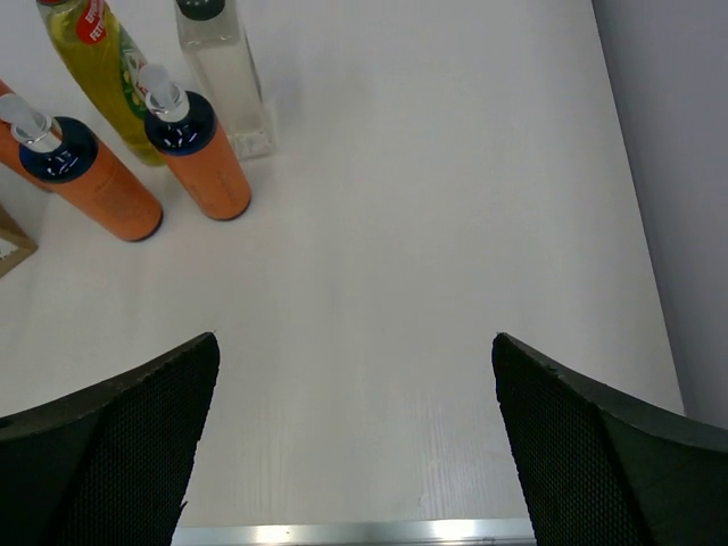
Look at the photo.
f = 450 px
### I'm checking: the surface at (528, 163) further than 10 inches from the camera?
yes

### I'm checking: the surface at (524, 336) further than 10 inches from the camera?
yes

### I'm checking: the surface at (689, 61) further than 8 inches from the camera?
yes

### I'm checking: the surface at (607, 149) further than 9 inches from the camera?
yes

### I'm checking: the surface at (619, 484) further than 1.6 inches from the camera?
yes

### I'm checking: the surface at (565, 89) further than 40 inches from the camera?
no

